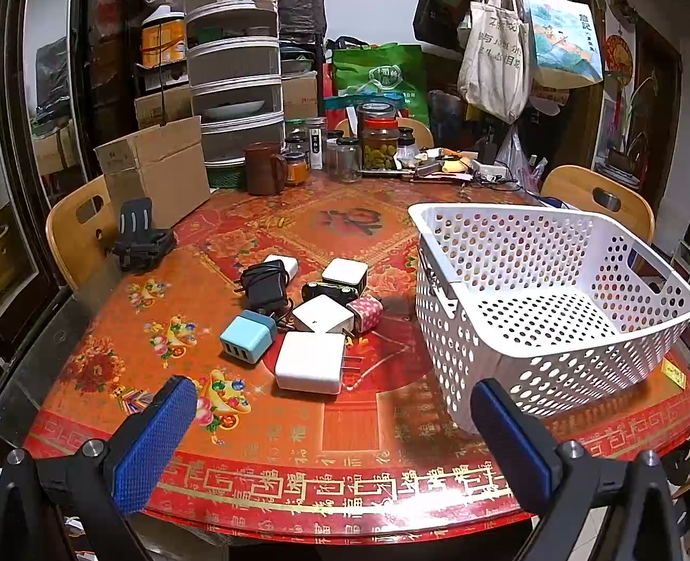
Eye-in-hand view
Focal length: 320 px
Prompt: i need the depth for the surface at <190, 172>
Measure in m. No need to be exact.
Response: About 0.66 meters from the camera.

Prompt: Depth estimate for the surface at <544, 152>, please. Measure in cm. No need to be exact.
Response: The camera is 113 centimeters from the surface at <544, 152>.

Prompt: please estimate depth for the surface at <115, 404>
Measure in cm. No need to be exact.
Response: About 27 centimeters from the camera.

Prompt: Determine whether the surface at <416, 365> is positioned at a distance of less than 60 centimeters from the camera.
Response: Yes.

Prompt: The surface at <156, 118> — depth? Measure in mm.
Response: 1124 millimeters or so.

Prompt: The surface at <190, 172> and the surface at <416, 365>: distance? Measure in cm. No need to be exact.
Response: My estimate is 65 centimeters.

